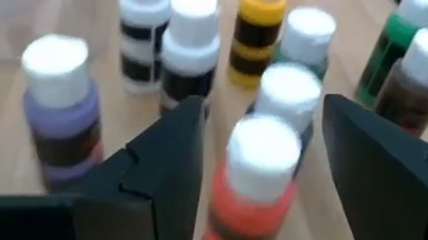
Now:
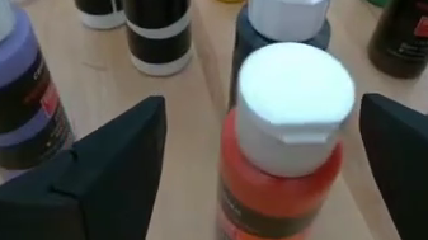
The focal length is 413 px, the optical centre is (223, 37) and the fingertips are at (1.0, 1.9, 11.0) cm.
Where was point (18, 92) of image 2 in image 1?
[81, 140]
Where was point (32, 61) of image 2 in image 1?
[94, 119]
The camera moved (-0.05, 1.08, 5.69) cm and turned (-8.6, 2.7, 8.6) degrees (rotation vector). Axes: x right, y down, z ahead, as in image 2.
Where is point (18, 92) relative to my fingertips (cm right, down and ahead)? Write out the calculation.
Match in image 1: (81, 140)
Lens distortion: small
With the camera's turn undone = (81, 140) rotated by (8.6, -2.7, -8.6) degrees = (76, 98)
Disparity in x = 76 - 18 = 58 px
Pixels from centre = 76 - 223 = -147 px
Depth = (focal length * move right - pixels from centre * move ahead) / disparity = (413 * (-0.05) - (-147) * 5.69) / 58 = (-20.65 - (-836.43)) / 58 = 815.78 / 58 = 14.1 cm
Right of the camera = (x - centre x) * depth / focal length = (18 - 223) * 14.1 / 413 = -7.0 cm
Down from the camera = (y - centre y) * depth / focal length = (92 - 37) * 14.1 / 413 = 1.9 cm
From the fingertips = (right, down, depth) - fingertips = (-7.0, 1.9, 14.1) - (1.0, 1.9, 11.0) = (-8.0, 0.0, 3.1) cm
Between the fingers? no
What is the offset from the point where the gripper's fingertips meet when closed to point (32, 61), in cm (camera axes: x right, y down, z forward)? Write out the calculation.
Match in image 1: (94, 119)
Lens distortion: small
With the camera's turn undone = (94, 119) rotated by (8.6, -2.7, -8.6) degrees = (85, 77)
Disparity in x = 85 - 32 = 53 px
Pixels from centre = 85 - 223 = -138 px
Depth = (focal length * move right - pixels from centre * move ahead) / disparity = (413 * (-0.05) - (-138) * 5.69) / 53 = (-20.65 - (-785.22)) / 53 = 764.57 / 53 = 14.4 cm
Right of the camera = (x - centre x) * depth / focal length = (32 - 223) * 14.4 / 413 = -6.7 cm
Down from the camera = (y - centre y) * depth / focal length = (61 - 37) * 14.4 / 413 = 0.8 cm
From the fingertips = (right, down, depth) - fingertips = (-6.7, 0.8, 14.4) - (1.0, 1.9, 11.0) = (-7.7, -1.1, 3.4) cm
Between the fingers? no
